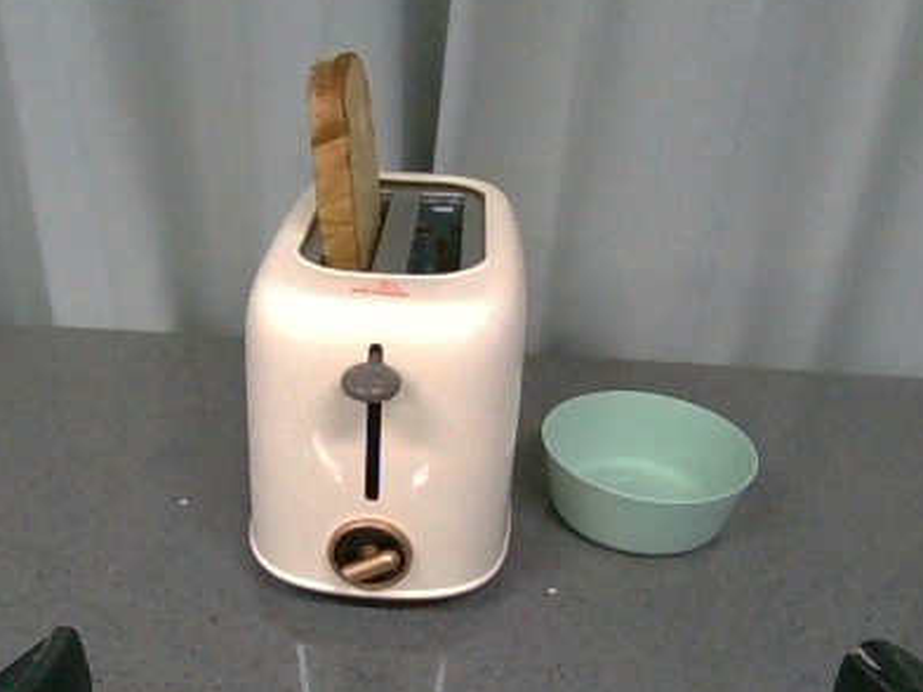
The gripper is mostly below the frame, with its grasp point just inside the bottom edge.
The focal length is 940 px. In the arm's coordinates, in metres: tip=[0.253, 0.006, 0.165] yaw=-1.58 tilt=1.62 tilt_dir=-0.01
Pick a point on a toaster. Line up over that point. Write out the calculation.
Toaster: at (382, 422)
Where the gripper would land: below the picture
Error right in the picture ≈ 0.001 m
Error up in the picture ≈ 0.281 m
Picture right, in the arm's axes = (cos(yaw), sin(yaw)) = (cos(-1.58), sin(-1.58)) = (-0.009, -1.000)
Picture up, in the arm's axes = (-sin(yaw), cos(yaw)) = (1.000, -0.009)
Move = error right × picture right + error up × picture up = 0.001 × (-0.009, -1.000) + 0.281 × (1.000, -0.009) = (0.281, -0.004) m
Goal = tip + move = (0.253, 0.006) + (0.281, -0.004) = (0.534, 0.002) m
Length of the move = √(0.281² + (-0.004)²) = 0.281 m
Lined up already (within 0.02 m)? 0.281 ≥ 0.02, so no
